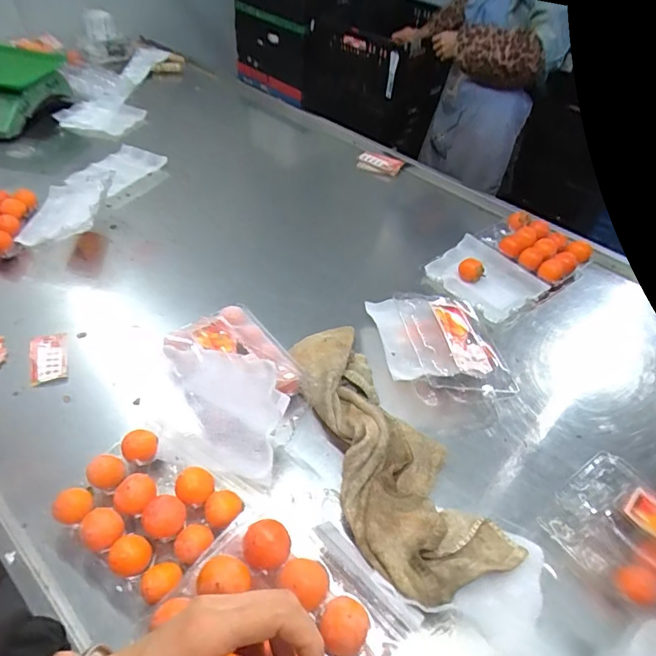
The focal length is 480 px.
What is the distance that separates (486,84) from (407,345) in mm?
1117

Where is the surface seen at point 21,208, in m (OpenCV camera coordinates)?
(-0.562, -0.219, 0.872)

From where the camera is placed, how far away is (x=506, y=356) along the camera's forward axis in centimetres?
78.4

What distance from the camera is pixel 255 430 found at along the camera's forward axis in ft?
1.938

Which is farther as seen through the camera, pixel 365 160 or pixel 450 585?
pixel 365 160

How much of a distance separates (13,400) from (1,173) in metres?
0.874

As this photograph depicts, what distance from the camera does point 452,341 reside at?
28.18 inches

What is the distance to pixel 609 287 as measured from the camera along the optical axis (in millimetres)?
937

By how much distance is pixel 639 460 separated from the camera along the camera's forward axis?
66.9 centimetres

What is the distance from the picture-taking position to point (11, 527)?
1.801 ft

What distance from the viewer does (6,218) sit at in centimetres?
85.4

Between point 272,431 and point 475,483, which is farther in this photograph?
point 475,483

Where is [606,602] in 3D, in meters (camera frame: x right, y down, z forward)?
(0.340, 0.336, 0.583)

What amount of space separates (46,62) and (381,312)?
3.468 ft

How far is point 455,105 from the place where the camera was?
5.087 feet

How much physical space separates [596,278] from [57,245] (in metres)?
1.024

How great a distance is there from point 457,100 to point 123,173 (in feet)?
3.469

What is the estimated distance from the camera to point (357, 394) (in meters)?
0.680

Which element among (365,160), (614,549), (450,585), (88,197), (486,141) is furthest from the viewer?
(486,141)

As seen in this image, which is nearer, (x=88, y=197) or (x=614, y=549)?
(x=614, y=549)

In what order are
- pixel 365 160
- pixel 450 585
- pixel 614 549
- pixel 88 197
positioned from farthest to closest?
pixel 365 160 → pixel 88 197 → pixel 614 549 → pixel 450 585

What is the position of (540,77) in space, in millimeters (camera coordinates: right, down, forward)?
(612, -723, 1373)

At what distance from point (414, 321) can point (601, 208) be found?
1.727 meters
